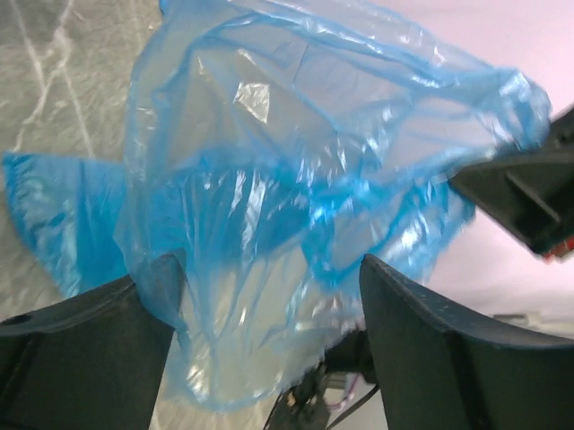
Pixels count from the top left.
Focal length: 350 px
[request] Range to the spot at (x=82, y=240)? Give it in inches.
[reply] 10.3 inches
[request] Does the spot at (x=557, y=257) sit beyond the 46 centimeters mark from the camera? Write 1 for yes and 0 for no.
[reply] 0
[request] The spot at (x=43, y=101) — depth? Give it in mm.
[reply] 255 millimeters
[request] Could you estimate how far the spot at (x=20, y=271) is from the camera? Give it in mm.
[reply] 226 millimeters
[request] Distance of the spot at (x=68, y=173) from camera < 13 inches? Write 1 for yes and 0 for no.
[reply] 1
